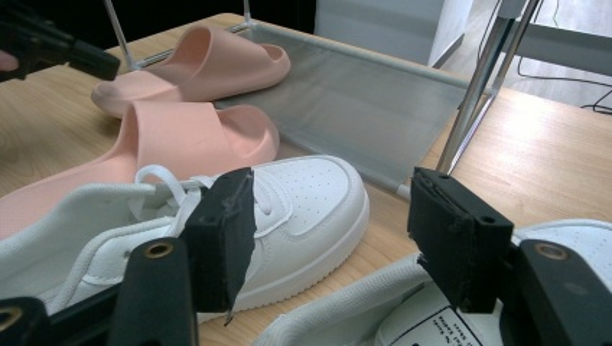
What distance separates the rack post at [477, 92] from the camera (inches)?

8.1 inches

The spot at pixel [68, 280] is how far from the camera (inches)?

5.2 inches

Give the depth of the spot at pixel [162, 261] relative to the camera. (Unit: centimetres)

6.1 centimetres

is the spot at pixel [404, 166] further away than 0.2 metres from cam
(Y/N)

Y

